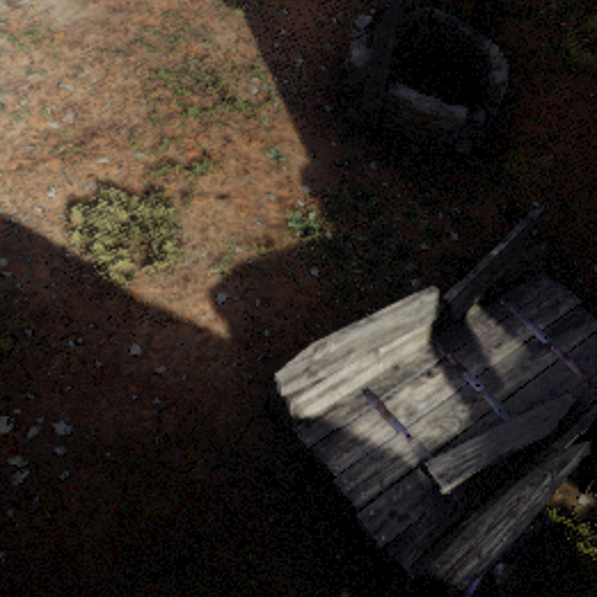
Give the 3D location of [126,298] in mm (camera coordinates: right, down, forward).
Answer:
(-1520, -20, 7469)

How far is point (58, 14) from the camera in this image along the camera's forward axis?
31.4 feet

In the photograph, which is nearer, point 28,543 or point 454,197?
point 28,543

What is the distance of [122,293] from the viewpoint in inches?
295

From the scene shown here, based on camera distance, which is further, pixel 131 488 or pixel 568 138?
pixel 568 138

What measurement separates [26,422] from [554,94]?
7.30m

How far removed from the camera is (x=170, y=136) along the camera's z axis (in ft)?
28.2

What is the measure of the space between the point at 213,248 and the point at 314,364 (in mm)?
2537

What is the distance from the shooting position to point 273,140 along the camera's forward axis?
8.66 m

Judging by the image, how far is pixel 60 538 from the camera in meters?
6.30

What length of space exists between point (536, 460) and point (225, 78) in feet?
19.6

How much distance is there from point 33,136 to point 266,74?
8.73ft

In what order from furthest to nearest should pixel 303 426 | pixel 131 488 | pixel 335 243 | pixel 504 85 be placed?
pixel 504 85 > pixel 335 243 > pixel 131 488 > pixel 303 426

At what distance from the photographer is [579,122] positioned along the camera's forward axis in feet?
30.0

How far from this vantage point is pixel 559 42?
32.7 ft

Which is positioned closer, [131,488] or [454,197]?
[131,488]

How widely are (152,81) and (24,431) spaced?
14.1 feet

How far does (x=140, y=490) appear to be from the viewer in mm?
6494

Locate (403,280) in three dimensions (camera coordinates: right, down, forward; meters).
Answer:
(1.15, -0.20, 7.71)

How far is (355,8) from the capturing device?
10.0 m

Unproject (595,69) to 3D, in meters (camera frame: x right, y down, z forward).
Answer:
(4.18, -3.24, 9.56)

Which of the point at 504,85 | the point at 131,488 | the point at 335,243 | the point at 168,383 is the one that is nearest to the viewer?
the point at 131,488

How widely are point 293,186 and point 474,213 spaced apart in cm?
207
